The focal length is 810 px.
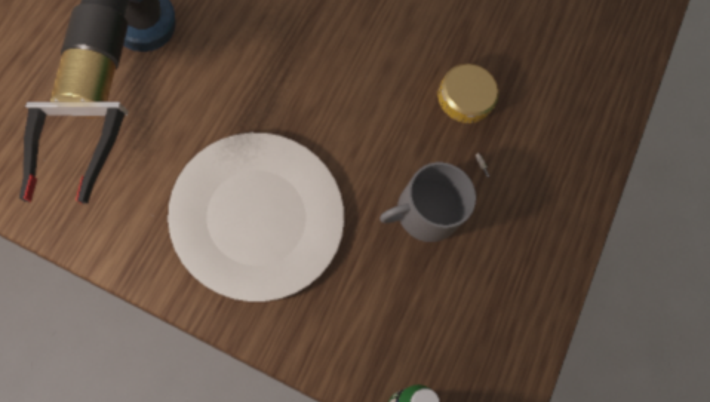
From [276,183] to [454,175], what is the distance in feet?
0.81

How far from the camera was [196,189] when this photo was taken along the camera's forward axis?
109.1 cm

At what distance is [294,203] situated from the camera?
1114 millimetres

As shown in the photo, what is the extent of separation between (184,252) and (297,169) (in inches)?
7.58

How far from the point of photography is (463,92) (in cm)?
117.3

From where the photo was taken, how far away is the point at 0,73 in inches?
43.66

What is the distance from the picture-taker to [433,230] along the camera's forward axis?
1.08 metres

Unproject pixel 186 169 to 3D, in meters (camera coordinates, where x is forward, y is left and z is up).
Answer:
(1.090, 0.230, 0.042)

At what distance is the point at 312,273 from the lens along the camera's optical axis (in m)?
1.08

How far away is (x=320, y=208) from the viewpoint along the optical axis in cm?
111.1

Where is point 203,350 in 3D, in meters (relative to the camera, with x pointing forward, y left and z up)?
(1.647, 0.307, -0.302)

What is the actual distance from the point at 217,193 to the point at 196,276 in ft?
0.40

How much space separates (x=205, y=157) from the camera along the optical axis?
1.10 metres

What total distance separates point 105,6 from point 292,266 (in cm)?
40.9
